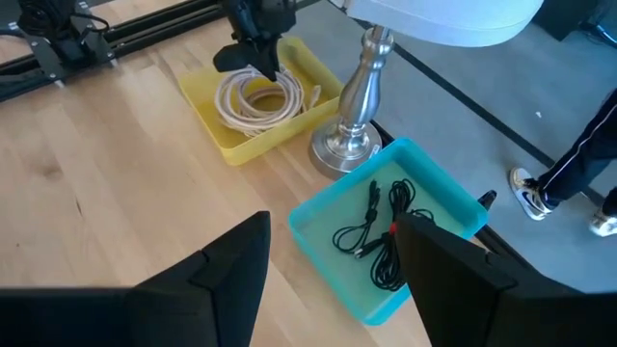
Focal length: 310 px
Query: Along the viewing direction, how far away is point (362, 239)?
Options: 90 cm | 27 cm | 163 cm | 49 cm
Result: 49 cm
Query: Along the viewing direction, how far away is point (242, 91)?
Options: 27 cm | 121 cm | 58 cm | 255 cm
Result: 58 cm
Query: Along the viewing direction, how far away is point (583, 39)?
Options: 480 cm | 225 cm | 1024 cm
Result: 225 cm
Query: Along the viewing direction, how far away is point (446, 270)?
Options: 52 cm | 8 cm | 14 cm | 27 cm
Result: 8 cm
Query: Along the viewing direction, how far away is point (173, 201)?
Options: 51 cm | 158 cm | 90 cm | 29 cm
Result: 51 cm
